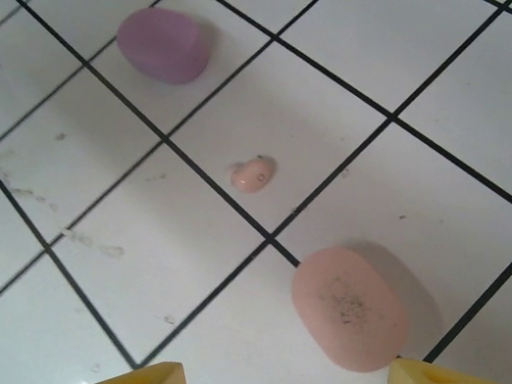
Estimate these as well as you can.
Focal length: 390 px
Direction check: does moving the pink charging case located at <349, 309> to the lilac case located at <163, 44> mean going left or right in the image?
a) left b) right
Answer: a)
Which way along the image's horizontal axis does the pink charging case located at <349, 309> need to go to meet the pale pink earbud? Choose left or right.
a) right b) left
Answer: b)
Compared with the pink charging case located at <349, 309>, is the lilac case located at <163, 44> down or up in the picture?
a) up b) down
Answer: a)
